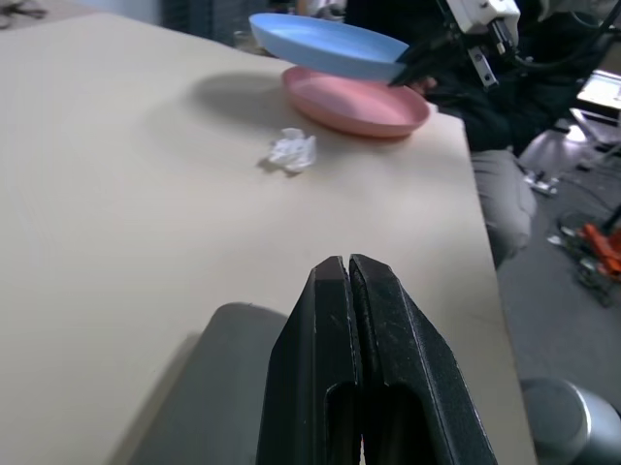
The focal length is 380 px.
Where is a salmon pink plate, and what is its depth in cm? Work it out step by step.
Pixel: (356, 102)
Endpoints: (287, 94), (426, 120)
Span in pixels = √((426 - 287)² + (120 - 94)²) = 141 px
Physical span ≈ 17.1 cm
Distance from the camera = focal length · physical span / span in pixels = 380 · 17.1 / 141 = 46.1 cm
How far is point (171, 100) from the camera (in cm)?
40.8
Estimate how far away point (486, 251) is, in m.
0.310
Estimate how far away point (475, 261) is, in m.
0.296
